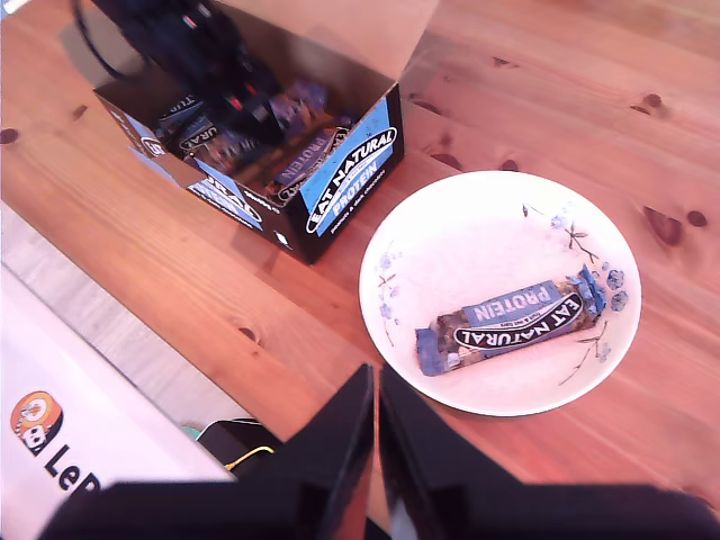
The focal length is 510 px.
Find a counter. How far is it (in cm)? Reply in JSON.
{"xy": [698, 125], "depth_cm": 44.7}
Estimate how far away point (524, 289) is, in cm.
36.8
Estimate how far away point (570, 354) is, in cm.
35.6
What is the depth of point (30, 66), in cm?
61.7
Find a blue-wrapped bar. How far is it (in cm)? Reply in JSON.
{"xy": [512, 322], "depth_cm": 35.5}
